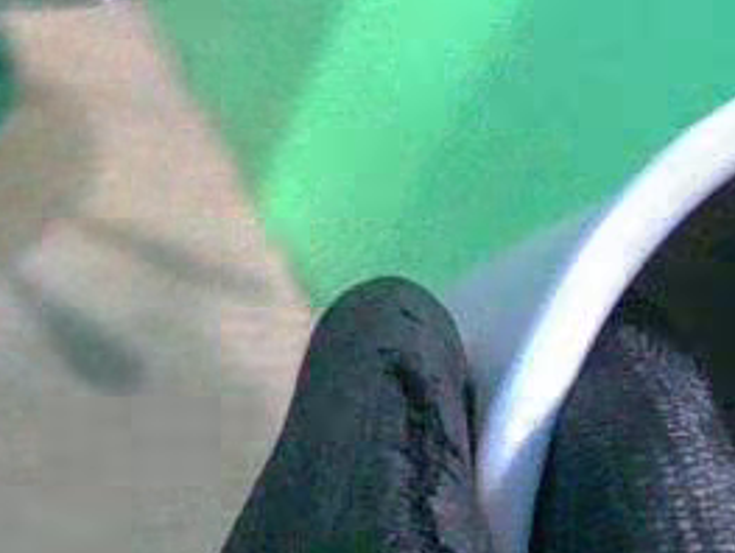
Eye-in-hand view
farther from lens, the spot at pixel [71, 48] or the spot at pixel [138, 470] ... The spot at pixel [71, 48].
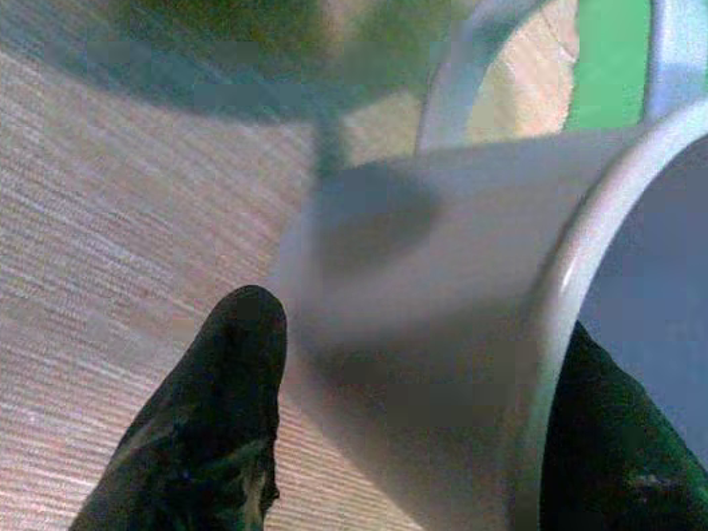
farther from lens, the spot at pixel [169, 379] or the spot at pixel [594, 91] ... The spot at pixel [594, 91].
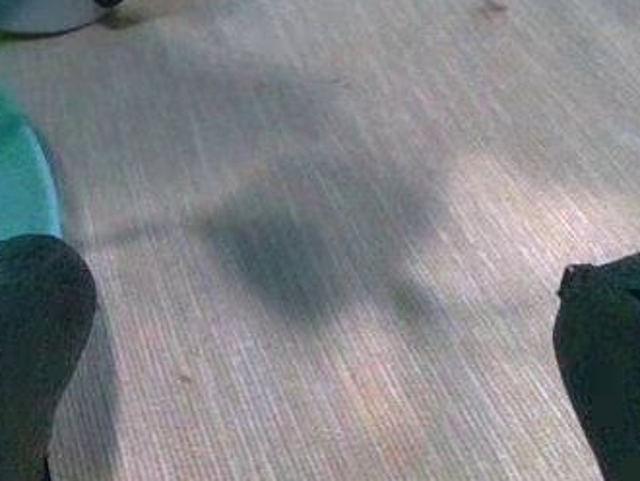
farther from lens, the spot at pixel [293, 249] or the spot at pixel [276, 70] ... The spot at pixel [276, 70].
